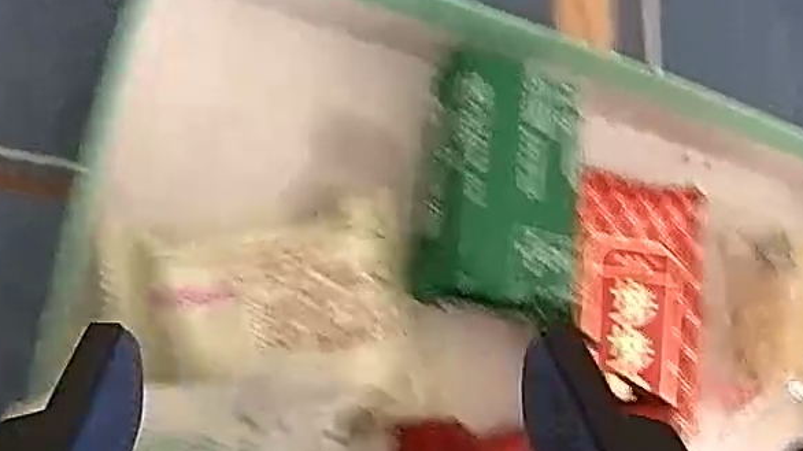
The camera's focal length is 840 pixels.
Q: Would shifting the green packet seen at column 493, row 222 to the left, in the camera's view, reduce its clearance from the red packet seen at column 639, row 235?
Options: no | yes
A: no
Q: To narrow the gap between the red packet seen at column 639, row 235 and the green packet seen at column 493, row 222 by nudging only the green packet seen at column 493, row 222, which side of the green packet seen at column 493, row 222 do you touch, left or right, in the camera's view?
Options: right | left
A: left
